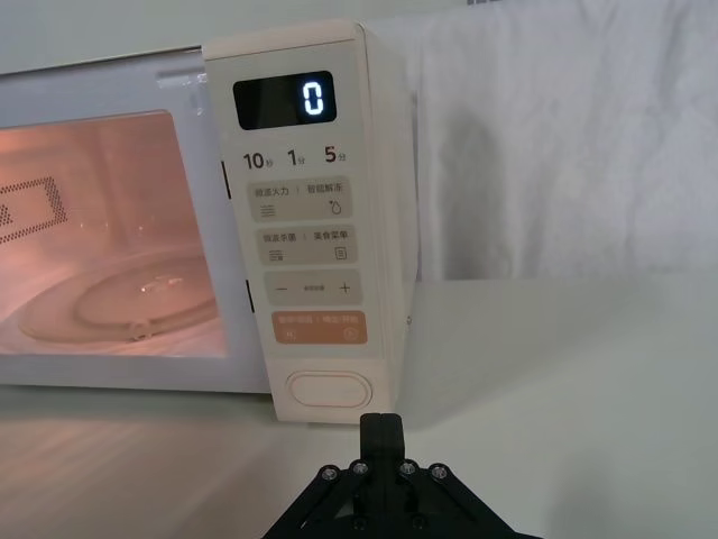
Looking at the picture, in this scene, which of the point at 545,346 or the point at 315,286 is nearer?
the point at 315,286

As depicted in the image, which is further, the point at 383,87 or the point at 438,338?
the point at 438,338

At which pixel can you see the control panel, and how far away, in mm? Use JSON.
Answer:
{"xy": [330, 392], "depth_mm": 290}

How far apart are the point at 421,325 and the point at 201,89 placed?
297mm

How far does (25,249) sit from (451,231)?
0.501 m

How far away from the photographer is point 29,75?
0.243 m

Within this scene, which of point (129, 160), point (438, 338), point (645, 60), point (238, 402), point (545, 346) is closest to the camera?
point (238, 402)

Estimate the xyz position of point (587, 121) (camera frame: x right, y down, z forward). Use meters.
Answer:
(0.270, -0.177, 0.515)

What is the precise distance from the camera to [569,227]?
0.561m

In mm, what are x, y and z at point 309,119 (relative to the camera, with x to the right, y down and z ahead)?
(-25, -77, 224)

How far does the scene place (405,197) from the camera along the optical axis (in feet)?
1.295

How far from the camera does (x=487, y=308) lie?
461mm

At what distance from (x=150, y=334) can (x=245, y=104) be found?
234mm

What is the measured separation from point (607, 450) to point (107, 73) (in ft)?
1.193

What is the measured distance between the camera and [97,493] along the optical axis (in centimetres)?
27.7

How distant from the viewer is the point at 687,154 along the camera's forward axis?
1.662 feet

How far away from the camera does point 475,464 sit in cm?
27.3

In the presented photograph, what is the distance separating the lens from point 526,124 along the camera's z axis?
1.733 ft
